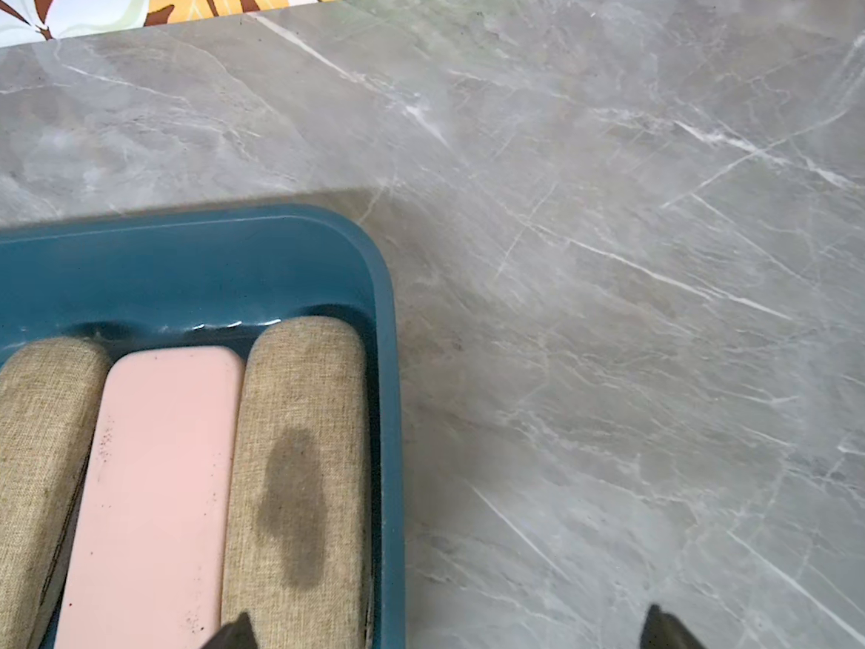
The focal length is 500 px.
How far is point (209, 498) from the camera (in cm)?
22.4
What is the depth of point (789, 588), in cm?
22.4
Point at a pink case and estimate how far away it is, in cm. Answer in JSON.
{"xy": [138, 618], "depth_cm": 20.8}
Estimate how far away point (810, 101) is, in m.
0.32
